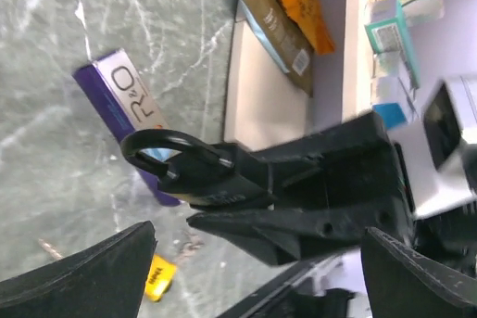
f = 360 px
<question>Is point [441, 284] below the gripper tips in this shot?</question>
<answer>Yes.</answer>
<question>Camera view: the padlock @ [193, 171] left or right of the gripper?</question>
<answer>Left, I think.</answer>
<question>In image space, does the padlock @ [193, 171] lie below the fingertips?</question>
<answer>No.</answer>
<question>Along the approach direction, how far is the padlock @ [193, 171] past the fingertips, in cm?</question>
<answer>Still 4.4 centimetres.</answer>
